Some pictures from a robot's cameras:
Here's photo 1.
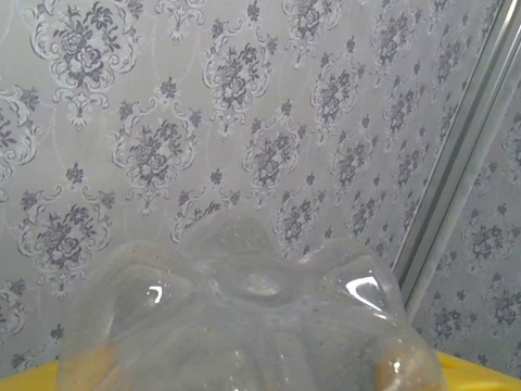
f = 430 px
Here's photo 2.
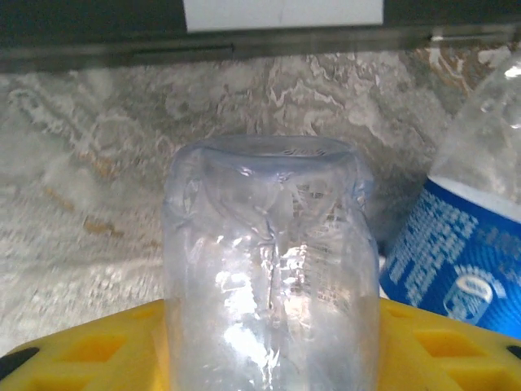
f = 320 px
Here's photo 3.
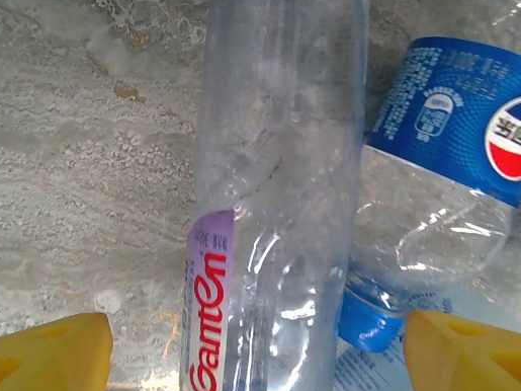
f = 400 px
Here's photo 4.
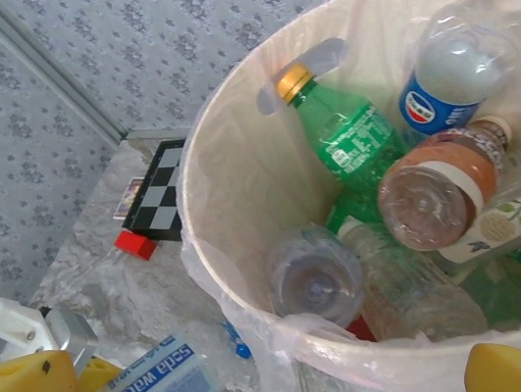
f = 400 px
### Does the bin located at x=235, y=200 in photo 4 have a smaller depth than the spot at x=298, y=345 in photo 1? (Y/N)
N

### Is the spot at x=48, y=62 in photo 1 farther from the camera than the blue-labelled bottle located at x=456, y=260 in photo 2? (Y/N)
Y

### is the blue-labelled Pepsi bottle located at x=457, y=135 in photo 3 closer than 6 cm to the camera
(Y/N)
N

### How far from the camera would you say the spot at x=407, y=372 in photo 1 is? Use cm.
6.6 cm

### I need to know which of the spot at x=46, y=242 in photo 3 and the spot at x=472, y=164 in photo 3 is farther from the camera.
the spot at x=46, y=242 in photo 3

